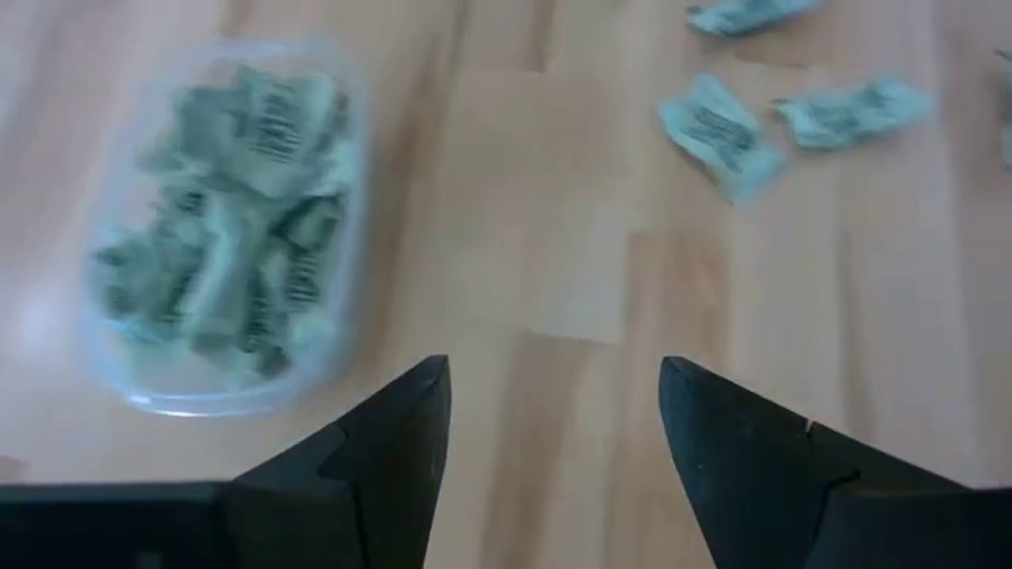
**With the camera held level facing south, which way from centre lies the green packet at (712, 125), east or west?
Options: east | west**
west

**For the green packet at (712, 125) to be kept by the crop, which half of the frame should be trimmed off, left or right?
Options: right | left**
left

